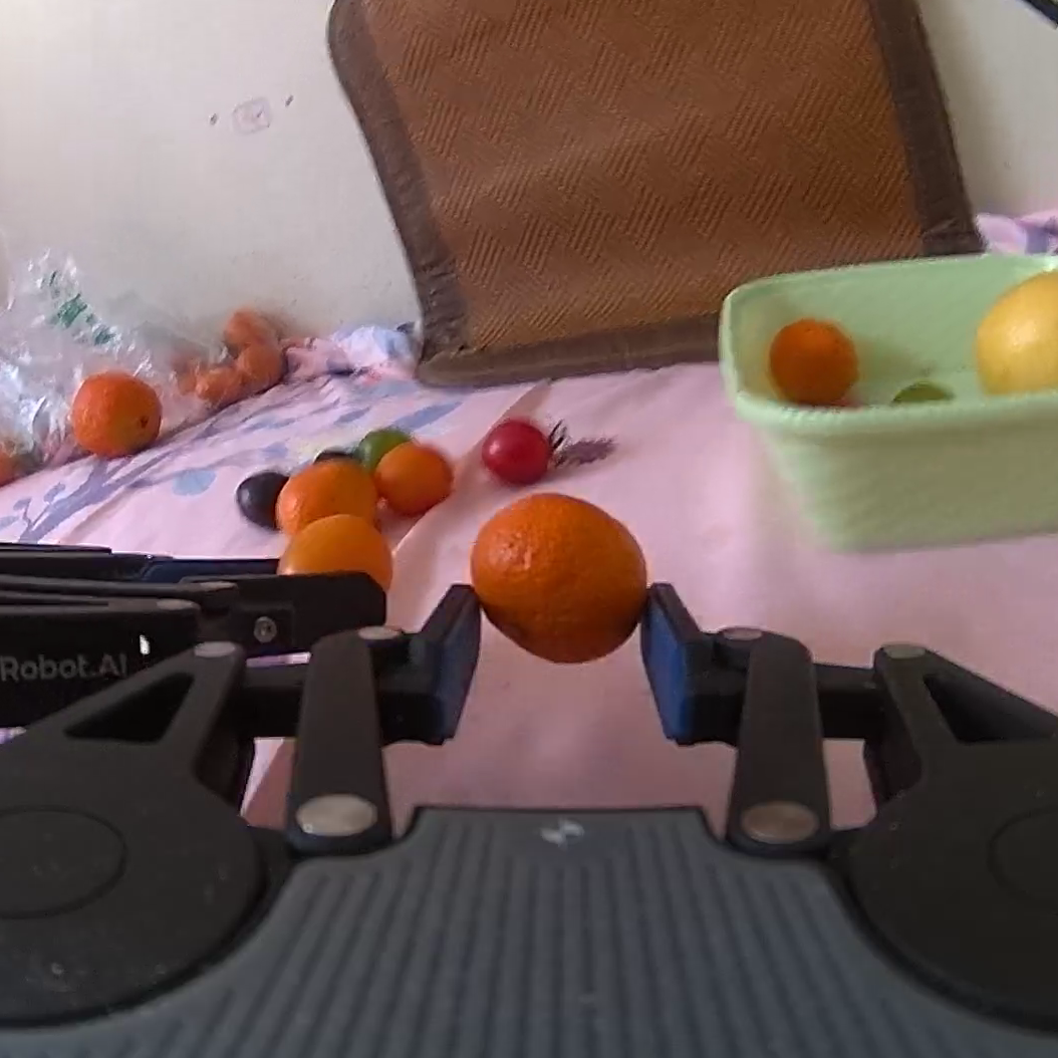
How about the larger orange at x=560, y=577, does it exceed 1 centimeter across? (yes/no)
Yes.

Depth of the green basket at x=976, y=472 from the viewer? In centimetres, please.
About 18.3 centimeters.

